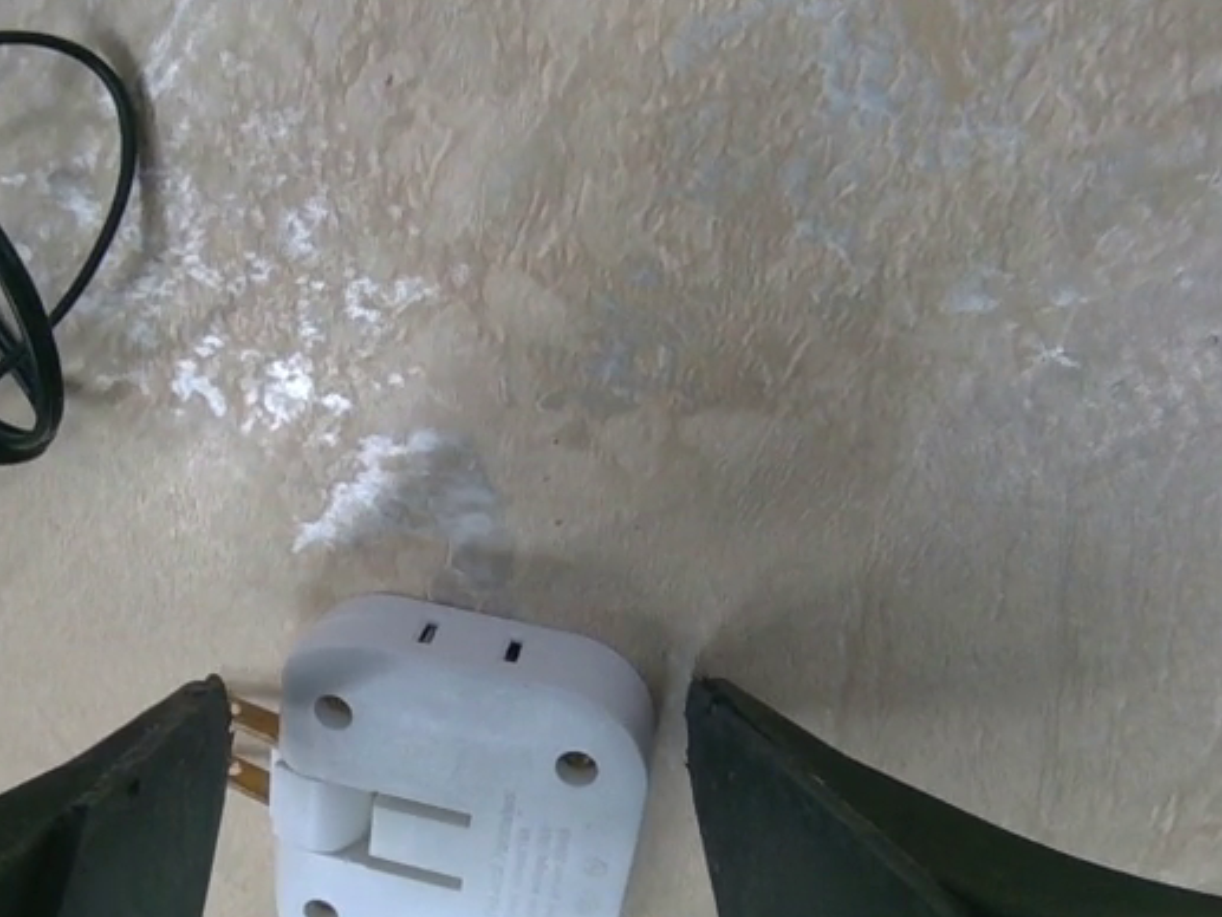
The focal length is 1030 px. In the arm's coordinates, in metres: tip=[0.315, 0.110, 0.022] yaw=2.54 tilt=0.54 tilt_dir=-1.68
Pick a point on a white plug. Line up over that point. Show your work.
White plug: pixel (464, 719)
Going straight down, the gripper lands at: (459, 727)
Gap right in the picture ≈ 0.001 m
Gap up in the picture ≈ 0.002 m
Picture right, in the arm's axes = (cos(yaw), sin(yaw)) = (cos(2.54), sin(2.54)) = (-0.824, 0.566)
Picture up, in the arm's axes = (-sin(yaw), cos(yaw)) = (-0.566, -0.824)
Move = gap right × picture right + gap up × picture up = 0.001 × (-0.824, 0.566) + 0.002 × (-0.566, -0.824) = (-0.002, -0.001) m
Goal = tip + move = (0.315, 0.110) + (-0.002, -0.001) = (0.313, 0.109) m
Distance to move = √((-0.002)² + (-0.001)²) = 0.002 m
Lined up already (within 0.02 m)? 0.002 < 0.02, so yes
